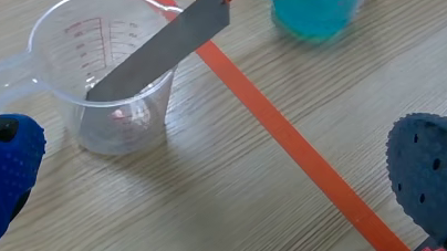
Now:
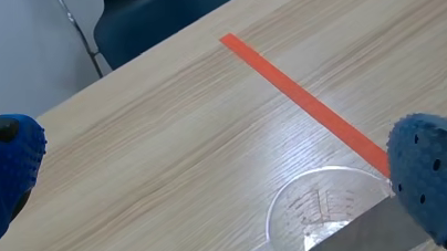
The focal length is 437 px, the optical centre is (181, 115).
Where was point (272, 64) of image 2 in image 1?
out of view
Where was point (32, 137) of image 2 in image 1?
on the gripper
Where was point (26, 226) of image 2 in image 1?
out of view
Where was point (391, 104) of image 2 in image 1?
out of view
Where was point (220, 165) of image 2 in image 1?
[11, 3]
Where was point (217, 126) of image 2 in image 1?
out of view
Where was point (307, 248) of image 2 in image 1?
[86, 88]
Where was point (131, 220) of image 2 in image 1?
out of view
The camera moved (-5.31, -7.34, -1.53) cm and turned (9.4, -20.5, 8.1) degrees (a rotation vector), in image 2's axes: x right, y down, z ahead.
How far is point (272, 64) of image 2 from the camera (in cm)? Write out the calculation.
Same point in image 1: out of view, so can't triangulate
Depth by eye: about 52.5 cm
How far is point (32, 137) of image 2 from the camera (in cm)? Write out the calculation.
Same point in image 1: it moves with the camera, so can't triangulate
Depth by eye: about 10.7 cm
